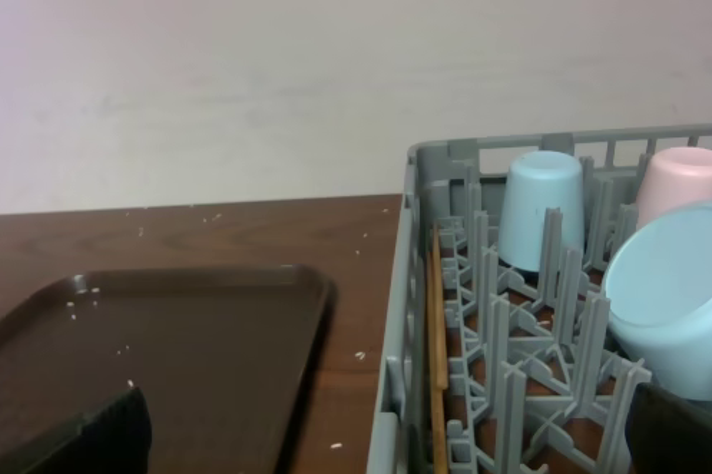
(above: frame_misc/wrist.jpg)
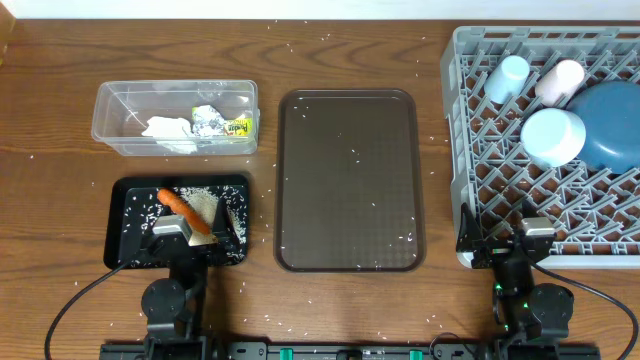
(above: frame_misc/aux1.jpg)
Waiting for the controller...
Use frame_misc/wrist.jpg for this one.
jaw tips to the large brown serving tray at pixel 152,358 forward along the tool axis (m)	0.230
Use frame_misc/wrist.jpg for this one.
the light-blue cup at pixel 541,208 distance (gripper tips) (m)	0.301
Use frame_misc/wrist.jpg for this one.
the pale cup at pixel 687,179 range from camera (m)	0.331
